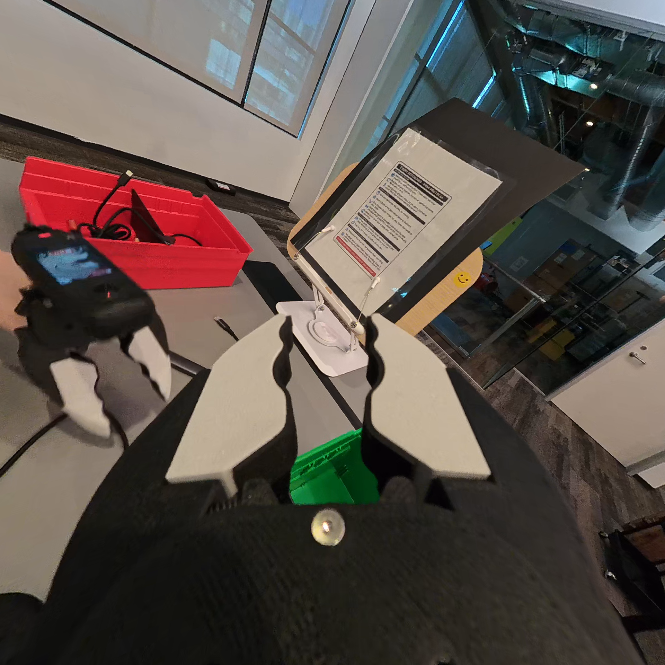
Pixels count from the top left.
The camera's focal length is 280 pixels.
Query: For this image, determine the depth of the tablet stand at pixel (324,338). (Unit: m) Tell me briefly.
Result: The tablet stand at pixel (324,338) sits about 0.63 m away.
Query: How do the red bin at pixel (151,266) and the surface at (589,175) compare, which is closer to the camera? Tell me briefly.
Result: Looks like the red bin at pixel (151,266).
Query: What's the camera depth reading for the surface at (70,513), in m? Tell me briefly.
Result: It's 0.26 m away.
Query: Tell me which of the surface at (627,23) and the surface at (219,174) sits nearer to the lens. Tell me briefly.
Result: Pretty sure it's the surface at (627,23).
